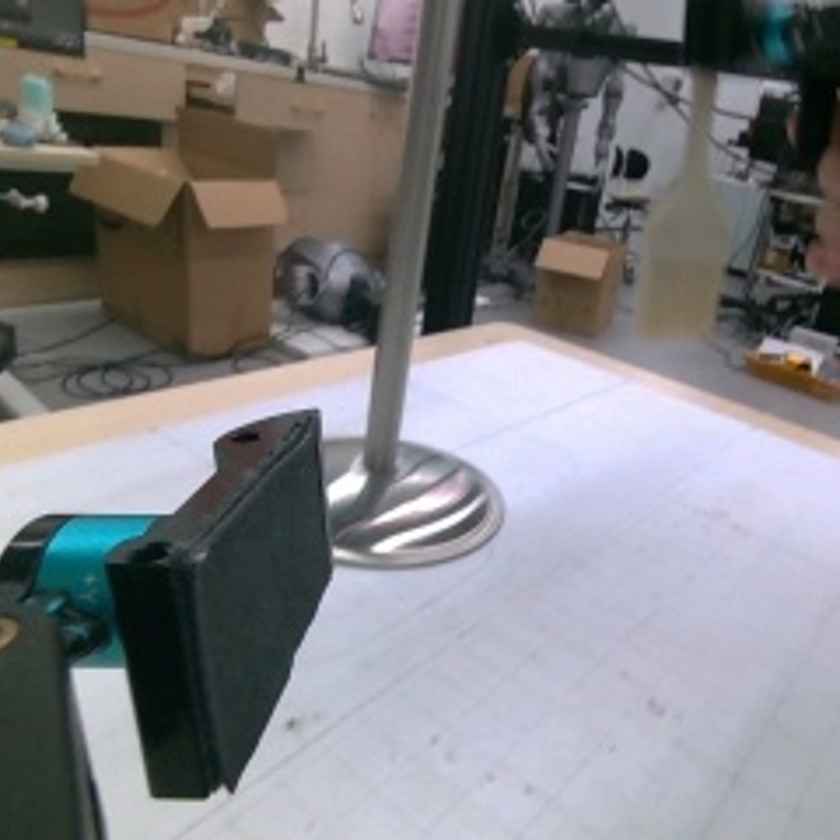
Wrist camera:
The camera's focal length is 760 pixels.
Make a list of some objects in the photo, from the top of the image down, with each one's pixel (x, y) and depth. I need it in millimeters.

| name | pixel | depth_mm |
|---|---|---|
| silver metal stand | [575, 106] | 3558 |
| cardboard box | [187, 253] | 2105 |
| cardboard box | [579, 274] | 3079 |
| silver metal stand | [393, 502] | 421 |

